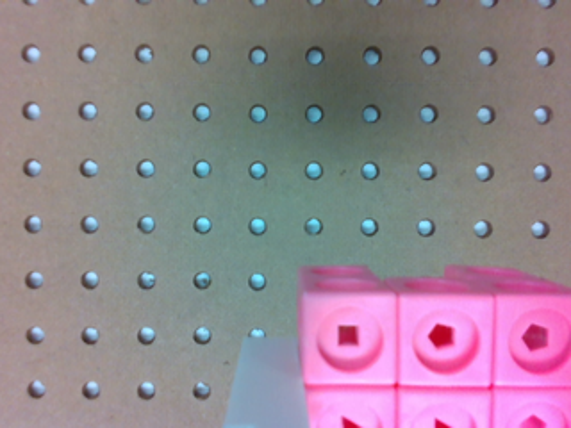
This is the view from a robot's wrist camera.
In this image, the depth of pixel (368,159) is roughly 23.3 cm.
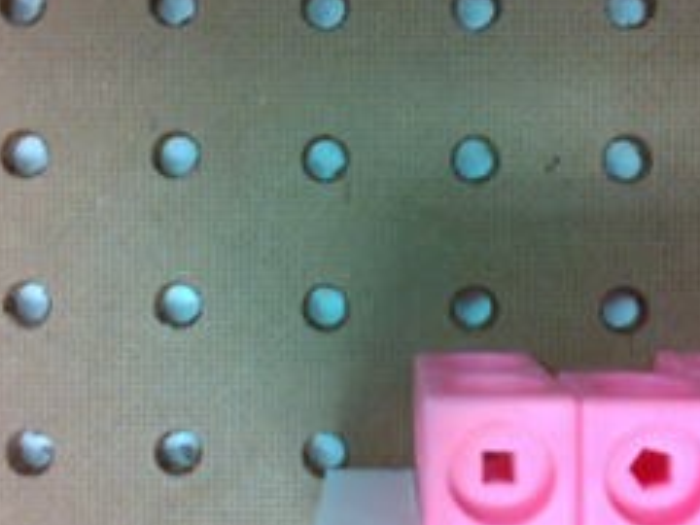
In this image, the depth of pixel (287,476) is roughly 14.7 cm.
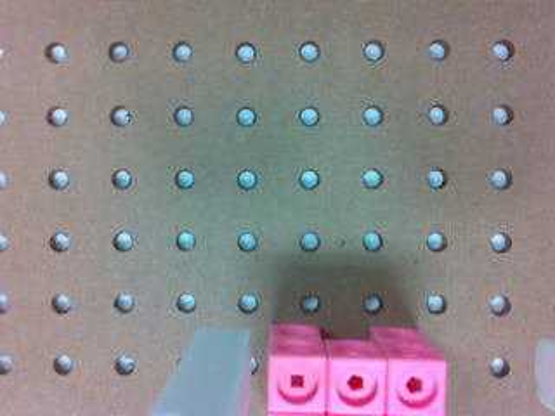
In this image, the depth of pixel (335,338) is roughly 20.5 cm.
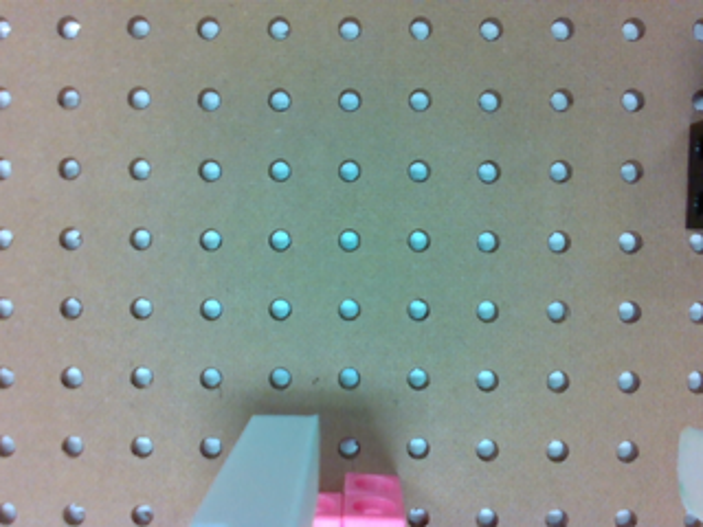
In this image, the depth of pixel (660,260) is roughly 23.3 cm.
